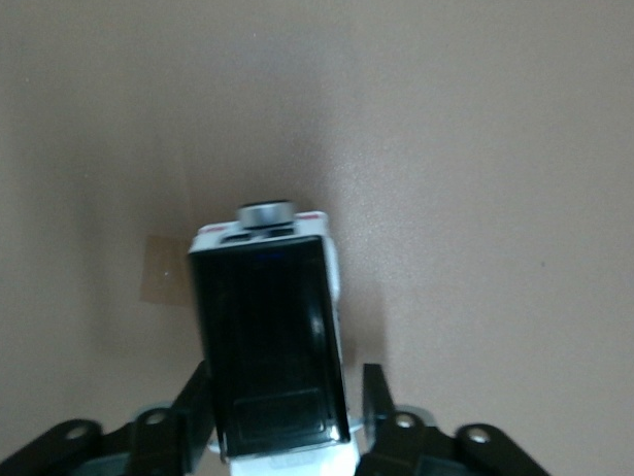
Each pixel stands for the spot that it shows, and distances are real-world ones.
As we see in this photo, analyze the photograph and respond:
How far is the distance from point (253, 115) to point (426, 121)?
3.00 inches

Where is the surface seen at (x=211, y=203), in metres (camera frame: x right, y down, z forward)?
(-0.045, -0.015, 0.172)

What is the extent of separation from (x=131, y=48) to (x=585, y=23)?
20.1 cm

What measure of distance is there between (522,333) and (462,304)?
3.4 centimetres

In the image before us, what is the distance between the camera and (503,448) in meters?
0.10

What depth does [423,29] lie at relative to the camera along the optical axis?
17.4 centimetres

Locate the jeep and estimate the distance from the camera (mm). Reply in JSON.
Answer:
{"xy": [271, 336], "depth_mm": 127}

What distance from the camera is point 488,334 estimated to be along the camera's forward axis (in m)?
0.19

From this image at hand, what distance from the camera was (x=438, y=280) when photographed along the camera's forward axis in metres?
0.18

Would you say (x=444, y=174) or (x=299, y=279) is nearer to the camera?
(x=299, y=279)

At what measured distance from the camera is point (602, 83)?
0.599ft

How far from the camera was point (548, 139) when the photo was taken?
182 mm

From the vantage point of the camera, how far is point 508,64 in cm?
17.8

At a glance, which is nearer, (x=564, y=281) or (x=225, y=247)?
(x=225, y=247)

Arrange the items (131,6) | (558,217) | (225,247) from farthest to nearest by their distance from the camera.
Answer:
(558,217) > (131,6) > (225,247)

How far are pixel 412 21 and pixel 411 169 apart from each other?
0.07 metres

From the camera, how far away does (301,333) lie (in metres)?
0.13

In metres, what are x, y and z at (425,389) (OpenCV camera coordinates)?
(0.051, 0.072, 0.186)
